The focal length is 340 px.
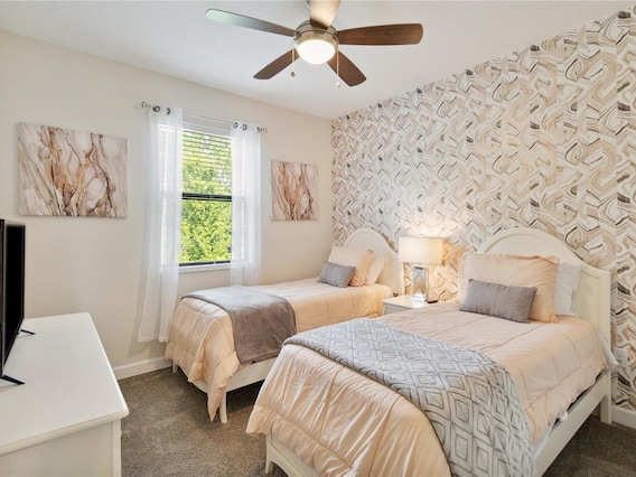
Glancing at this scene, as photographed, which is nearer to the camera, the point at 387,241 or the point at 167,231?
the point at 167,231

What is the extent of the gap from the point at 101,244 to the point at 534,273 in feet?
11.0

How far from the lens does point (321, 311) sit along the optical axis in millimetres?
2883

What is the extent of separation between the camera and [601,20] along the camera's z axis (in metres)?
2.25

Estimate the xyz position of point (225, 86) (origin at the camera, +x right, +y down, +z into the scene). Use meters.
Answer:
(-0.91, -1.50, 3.40)

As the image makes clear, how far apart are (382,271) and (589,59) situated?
8.01 ft

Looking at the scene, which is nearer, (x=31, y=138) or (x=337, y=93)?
(x=31, y=138)

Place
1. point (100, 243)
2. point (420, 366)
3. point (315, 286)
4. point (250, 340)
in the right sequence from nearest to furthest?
point (420, 366), point (250, 340), point (100, 243), point (315, 286)

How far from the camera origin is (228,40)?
2548 mm

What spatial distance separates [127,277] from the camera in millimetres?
2997

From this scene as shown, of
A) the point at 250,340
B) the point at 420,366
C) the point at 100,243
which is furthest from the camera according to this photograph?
the point at 100,243

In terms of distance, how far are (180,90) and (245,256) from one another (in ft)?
5.64

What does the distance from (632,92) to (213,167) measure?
11.1 feet

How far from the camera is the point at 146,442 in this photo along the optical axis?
2.09 meters

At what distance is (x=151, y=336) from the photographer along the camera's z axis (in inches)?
119

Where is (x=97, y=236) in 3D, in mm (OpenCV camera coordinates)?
(-1803, -14, 2862)

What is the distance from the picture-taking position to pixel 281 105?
12.9 ft

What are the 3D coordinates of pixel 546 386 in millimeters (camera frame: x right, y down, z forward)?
(1115, 722, 1614)

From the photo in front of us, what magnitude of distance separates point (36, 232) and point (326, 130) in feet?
10.3

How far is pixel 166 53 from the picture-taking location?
9.04 ft

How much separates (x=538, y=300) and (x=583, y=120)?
1333mm

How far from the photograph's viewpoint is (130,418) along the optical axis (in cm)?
236
